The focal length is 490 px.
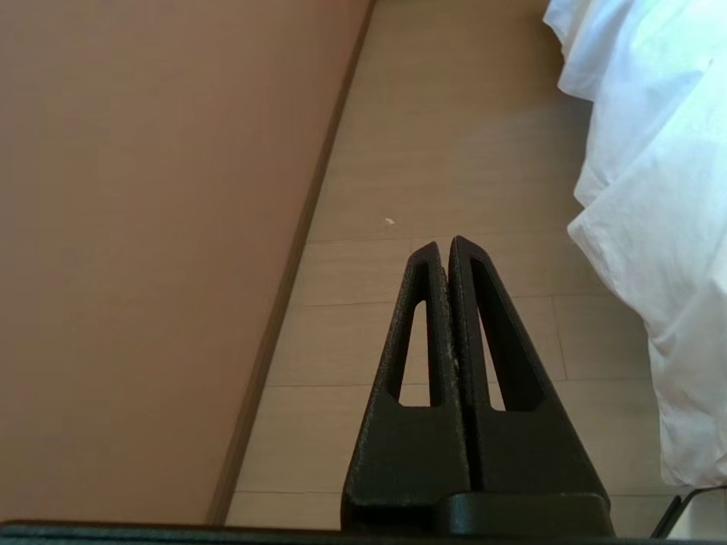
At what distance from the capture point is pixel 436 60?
1820mm

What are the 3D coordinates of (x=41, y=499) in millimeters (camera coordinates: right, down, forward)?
(-308, 219, 494)

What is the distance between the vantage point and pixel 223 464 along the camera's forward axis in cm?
81.3

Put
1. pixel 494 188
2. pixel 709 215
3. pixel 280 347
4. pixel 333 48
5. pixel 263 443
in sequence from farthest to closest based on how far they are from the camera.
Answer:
pixel 333 48, pixel 494 188, pixel 280 347, pixel 263 443, pixel 709 215

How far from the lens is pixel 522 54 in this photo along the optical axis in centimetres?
173.7

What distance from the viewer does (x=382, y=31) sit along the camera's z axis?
211.0 centimetres

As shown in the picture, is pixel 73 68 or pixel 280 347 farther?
pixel 280 347

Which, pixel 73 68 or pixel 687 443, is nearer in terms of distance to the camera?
pixel 687 443

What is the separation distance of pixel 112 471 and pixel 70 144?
1.214ft

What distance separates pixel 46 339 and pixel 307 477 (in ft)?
1.53

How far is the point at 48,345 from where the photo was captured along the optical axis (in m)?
0.51

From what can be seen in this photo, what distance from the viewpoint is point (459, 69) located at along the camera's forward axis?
5.703 ft

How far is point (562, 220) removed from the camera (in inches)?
43.70

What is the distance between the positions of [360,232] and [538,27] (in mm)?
1274

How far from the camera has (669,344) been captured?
18.35 inches

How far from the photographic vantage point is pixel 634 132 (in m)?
0.55

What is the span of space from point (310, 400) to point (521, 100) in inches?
45.25

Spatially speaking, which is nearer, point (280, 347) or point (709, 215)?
point (709, 215)

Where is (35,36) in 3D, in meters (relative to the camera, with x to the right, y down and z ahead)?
(-0.329, -0.238, 0.525)

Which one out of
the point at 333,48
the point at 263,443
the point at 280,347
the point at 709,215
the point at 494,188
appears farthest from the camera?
the point at 333,48

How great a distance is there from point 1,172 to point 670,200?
0.64m

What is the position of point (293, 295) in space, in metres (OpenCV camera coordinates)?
(-0.151, 0.051, 1.110)

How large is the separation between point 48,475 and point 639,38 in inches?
32.14
